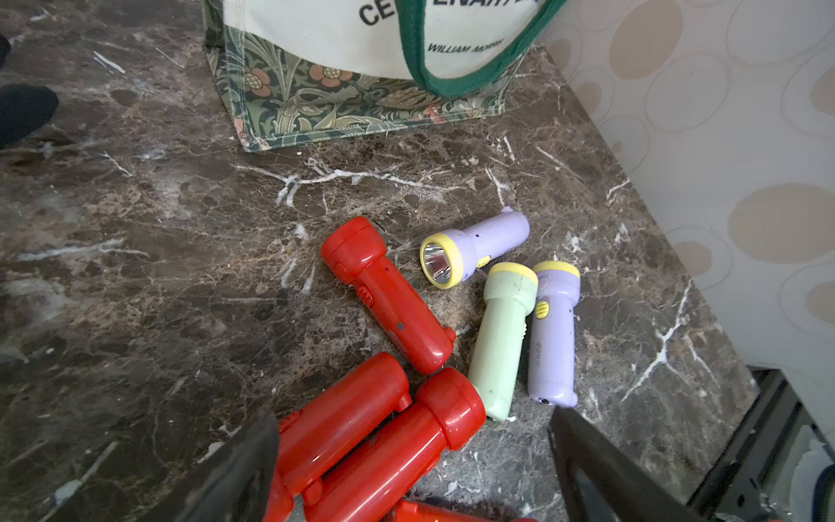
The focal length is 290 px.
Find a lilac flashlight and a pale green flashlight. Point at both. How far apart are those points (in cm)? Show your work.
Lilac flashlight: pixel (549, 368), depth ≈ 24.7 cm
Pale green flashlight: pixel (511, 279), depth ≈ 25.5 cm
Difference across the image ≈ 7.6 cm
Depth difference = 25.5 - 24.7 = 0.8 cm
Total distance = sqrt(difference across the image^2 + depth difference^2) = sqrt(7.6^2 + 0.8^2) = 7.6 cm
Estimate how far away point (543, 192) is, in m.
0.386
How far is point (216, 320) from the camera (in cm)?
19.9
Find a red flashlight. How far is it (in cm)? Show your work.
Location: (355, 249)
Edge pixels: (337, 229), (445, 361)
Size in the image = sqrt((445 - 337)^2 + (361 - 229)^2) = 171 px
True size ≈ 11.9 cm
Distance from the camera = focal length * true size / size in the image = 290 * 11.9 / 171 = 20.2 cm
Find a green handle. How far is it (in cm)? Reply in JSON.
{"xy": [450, 88], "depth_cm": 22.6}
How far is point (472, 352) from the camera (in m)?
0.261
